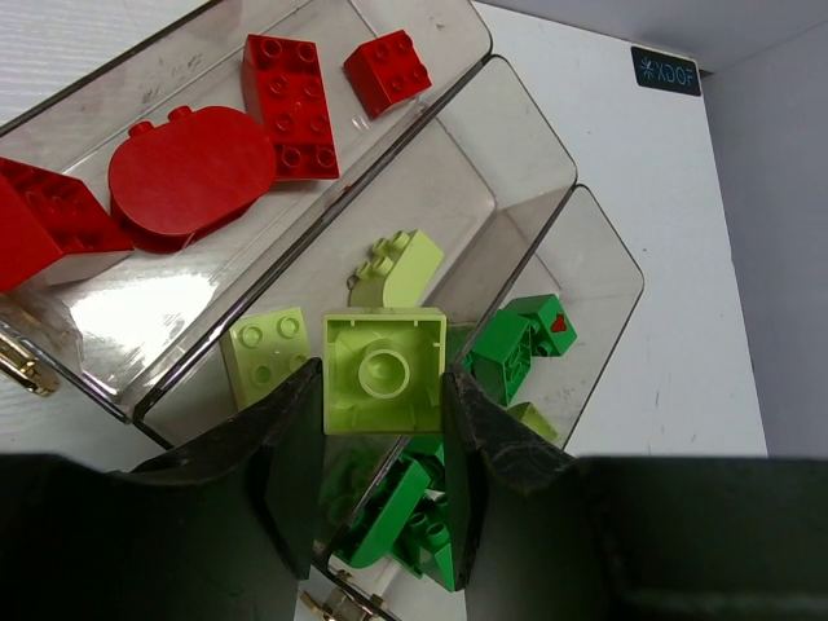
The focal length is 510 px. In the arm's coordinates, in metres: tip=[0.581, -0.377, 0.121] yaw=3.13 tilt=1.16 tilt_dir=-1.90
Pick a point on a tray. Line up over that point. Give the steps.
Tray: at (136, 346)
Spot straight below the gripper: (386, 372)
Offset right in the image ≈ -0.055 m
Offset up in the image ≈ 0.013 m
Image right, in the arm's axes = (cos(yaw), sin(yaw)) = (cos(3.13), sin(3.13)) = (-1.000, 0.012)
Image up, in the arm's axes = (-sin(yaw), cos(yaw)) = (-0.012, -1.000)
Move = offset right × image right + offset up × image up = -0.055 × (-1.000, 0.012) + 0.013 × (-0.012, -1.000) = (0.055, -0.014) m
Goal = tip + move = (0.581, -0.377) + (0.055, -0.014) = (0.636, -0.391) m
Length of the move = √(0.055² + (-0.014)²) = 0.057 m
Lined up already (within 0.02 m)? 0.057 ≥ 0.02, so no
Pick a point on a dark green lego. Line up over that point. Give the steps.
Dark green lego: at (553, 333)
Spot straight below the gripper: (386, 372)
Offset right in the image ≈ 0.149 m
Offset up in the image ≈ 0.030 m
Image right, in the arm's axes = (cos(yaw), sin(yaw)) = (cos(3.13), sin(3.13)) = (-1.000, 0.012)
Image up, in the arm's axes = (-sin(yaw), cos(yaw)) = (-0.012, -1.000)
Move = offset right × image right + offset up × image up = 0.149 × (-1.000, 0.012) + 0.030 × (-0.012, -1.000) = (-0.149, -0.028) m
Goal = tip + move = (0.581, -0.377) + (-0.149, -0.028) = (0.432, -0.405) m
Length of the move = √((-0.149)² + (-0.028)²) = 0.152 m
Lined up already (within 0.02 m)? 0.152 ≥ 0.02, so no
